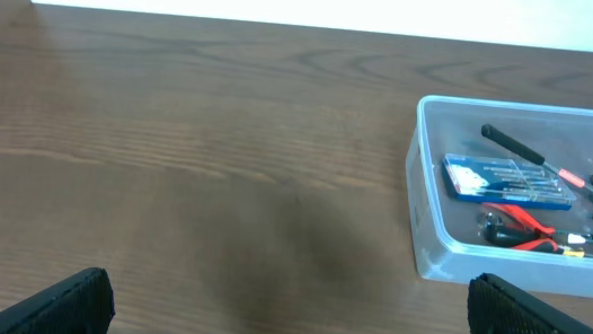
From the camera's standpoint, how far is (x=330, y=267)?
381mm

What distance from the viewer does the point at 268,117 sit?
1.676 ft

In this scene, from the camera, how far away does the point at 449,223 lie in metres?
0.414

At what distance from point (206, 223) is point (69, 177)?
18.5 centimetres

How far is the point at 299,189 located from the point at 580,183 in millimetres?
325

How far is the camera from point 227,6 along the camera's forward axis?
0.635m

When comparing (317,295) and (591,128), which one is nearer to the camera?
(317,295)

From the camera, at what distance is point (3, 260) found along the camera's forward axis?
37.2 centimetres

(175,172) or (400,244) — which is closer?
(400,244)

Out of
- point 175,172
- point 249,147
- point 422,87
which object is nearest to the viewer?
point 175,172

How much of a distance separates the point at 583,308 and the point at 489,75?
36.3 centimetres

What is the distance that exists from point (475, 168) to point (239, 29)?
1.467 ft

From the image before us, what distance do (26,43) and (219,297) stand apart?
558mm

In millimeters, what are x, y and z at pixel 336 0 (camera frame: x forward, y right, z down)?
(605, 66, -277)

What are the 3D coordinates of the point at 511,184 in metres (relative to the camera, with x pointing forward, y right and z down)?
(0.421, 0.247, 0.020)

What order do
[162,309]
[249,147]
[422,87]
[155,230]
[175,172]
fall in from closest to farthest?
[162,309], [155,230], [175,172], [249,147], [422,87]

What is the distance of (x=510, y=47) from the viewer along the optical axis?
63.2cm

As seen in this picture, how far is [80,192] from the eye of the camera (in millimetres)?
425

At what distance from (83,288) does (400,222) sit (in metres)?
0.374

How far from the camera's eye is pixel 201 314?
34.8 cm

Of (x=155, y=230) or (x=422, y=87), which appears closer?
(x=155, y=230)

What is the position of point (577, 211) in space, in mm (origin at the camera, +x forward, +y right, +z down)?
(432, 332, 53)

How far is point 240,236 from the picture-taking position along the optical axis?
0.400 m
